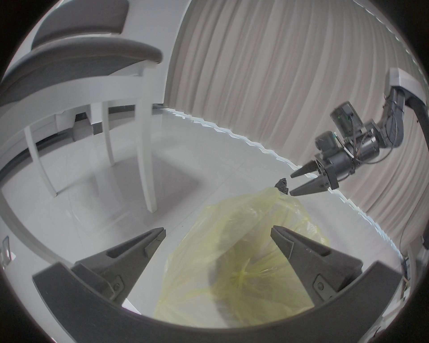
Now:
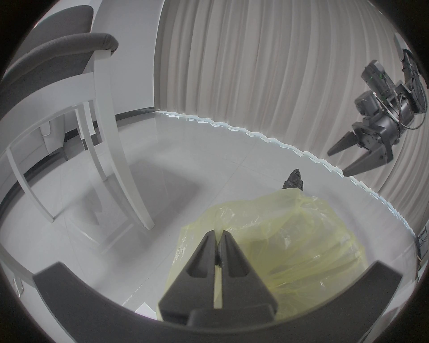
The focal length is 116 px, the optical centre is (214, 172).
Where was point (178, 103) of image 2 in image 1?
[186, 104]
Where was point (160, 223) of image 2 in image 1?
[162, 208]
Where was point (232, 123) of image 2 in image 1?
[235, 131]
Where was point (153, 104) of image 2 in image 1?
[162, 101]
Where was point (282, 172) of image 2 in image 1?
[274, 181]
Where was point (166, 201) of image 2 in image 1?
[168, 191]
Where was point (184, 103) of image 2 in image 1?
[192, 105]
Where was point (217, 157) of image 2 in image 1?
[216, 160]
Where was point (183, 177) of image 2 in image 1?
[185, 173]
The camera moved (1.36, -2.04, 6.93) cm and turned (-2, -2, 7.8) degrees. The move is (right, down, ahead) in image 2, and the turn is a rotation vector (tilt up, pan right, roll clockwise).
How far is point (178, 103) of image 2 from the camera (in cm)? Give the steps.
In image 1: (186, 104)
Lens distortion: too large to triangulate
Estimated depth ~ 141.8 cm
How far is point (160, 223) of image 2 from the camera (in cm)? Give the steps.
In image 1: (162, 208)
Lens distortion: too large to triangulate
Estimated depth ~ 33.4 cm
